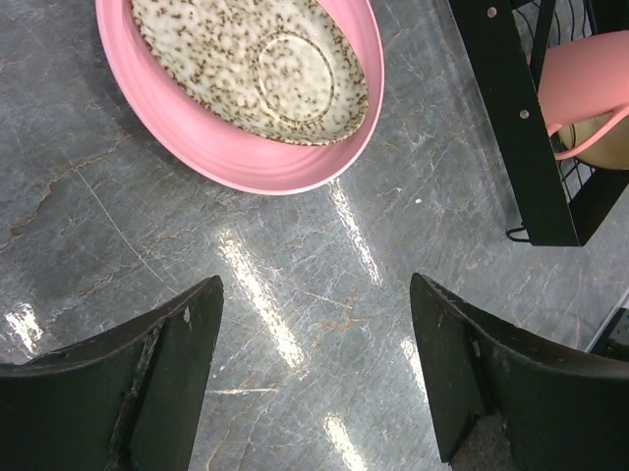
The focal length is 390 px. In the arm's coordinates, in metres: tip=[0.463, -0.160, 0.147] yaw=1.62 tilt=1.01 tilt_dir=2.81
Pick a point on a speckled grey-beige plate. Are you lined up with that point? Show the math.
Speckled grey-beige plate: pixel (271, 66)
Spot straight below the gripper: (218, 268)
Gap right in the image ≈ 0.033 m
Gap up in the image ≈ 0.144 m
Image right, in the arm's axes = (cos(yaw), sin(yaw)) = (cos(1.62), sin(1.62)) = (-0.049, 0.999)
Image up, in the arm's axes = (-sin(yaw), cos(yaw)) = (-0.999, -0.049)
Move = gap right × image right + gap up × image up = 0.033 × (-0.049, 0.999) + 0.144 × (-0.999, -0.049) = (-0.145, 0.026) m
Target = tip + move = (0.463, -0.160) + (-0.145, 0.026) = (0.318, -0.134) m
Length of the move = √((-0.145)² + 0.026²) = 0.147 m
Lined up (within 0.02 m)? 0.147 ≥ 0.02, so no
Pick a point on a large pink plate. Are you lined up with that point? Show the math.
Large pink plate: pixel (243, 161)
Spot straight below the gripper: (218, 268)
Gap right in the image ≈ 0.013 m
Gap up in the image ≈ 0.073 m
Image right, in the arm's axes = (cos(yaw), sin(yaw)) = (cos(1.62), sin(1.62)) = (-0.049, 0.999)
Image up, in the arm's axes = (-sin(yaw), cos(yaw)) = (-0.999, -0.049)
Move = gap right × image right + gap up × image up = 0.013 × (-0.049, 0.999) + 0.073 × (-0.999, -0.049) = (-0.074, 0.009) m
Target = tip + move = (0.463, -0.160) + (-0.074, 0.009) = (0.389, -0.151) m
Length of the move = √((-0.074)² + 0.009²) = 0.075 m
Lined up (within 0.02 m)? 0.075 ≥ 0.02, so no
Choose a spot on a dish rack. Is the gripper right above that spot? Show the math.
Dish rack: pixel (546, 191)
Spot straight below the gripper: (218, 268)
Gap right in the image ≈ 0.315 m
Gap up in the image ≈ 0.069 m
Image right, in the arm's axes = (cos(yaw), sin(yaw)) = (cos(1.62), sin(1.62)) = (-0.049, 0.999)
Image up, in the arm's axes = (-sin(yaw), cos(yaw)) = (-0.999, -0.049)
Move = gap right × image right + gap up × image up = 0.315 × (-0.049, 0.999) + 0.069 × (-0.999, -0.049) = (-0.084, 0.311) m
Target = tip + move = (0.463, -0.160) + (-0.084, 0.311) = (0.379, 0.151) m
Length of the move = √((-0.084)² + 0.311²) = 0.322 m
Lined up (within 0.02 m)? 0.322 ≥ 0.02, so no
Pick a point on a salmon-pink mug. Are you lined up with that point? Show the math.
Salmon-pink mug: pixel (584, 83)
Spot straight below the gripper: (218, 268)
Gap right in the image ≈ 0.318 m
Gap up in the image ≈ 0.167 m
Image right, in the arm's axes = (cos(yaw), sin(yaw)) = (cos(1.62), sin(1.62)) = (-0.049, 0.999)
Image up, in the arm's axes = (-sin(yaw), cos(yaw)) = (-0.999, -0.049)
Move = gap right × image right + gap up × image up = 0.318 × (-0.049, 0.999) + 0.167 × (-0.999, -0.049) = (-0.182, 0.309) m
Target = tip + move = (0.463, -0.160) + (-0.182, 0.309) = (0.281, 0.149) m
Length of the move = √((-0.182)² + 0.309²) = 0.359 m
Lined up (within 0.02 m)? 0.359 ≥ 0.02, so no
